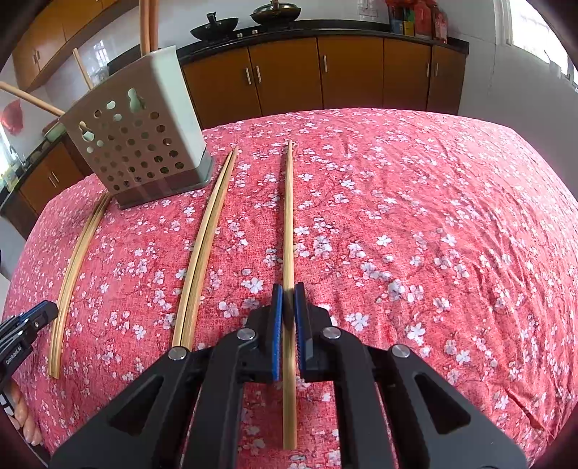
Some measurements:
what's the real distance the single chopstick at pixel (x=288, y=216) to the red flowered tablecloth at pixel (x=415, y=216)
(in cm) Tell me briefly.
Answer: Roughly 10.2 cm in a straight line.
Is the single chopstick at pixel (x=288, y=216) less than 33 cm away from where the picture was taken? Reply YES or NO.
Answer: YES
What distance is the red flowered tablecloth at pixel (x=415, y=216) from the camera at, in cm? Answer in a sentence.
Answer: It's roughly 15.7 cm from the lens.
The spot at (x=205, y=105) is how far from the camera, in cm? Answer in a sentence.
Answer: It's roughly 110.3 cm from the lens.
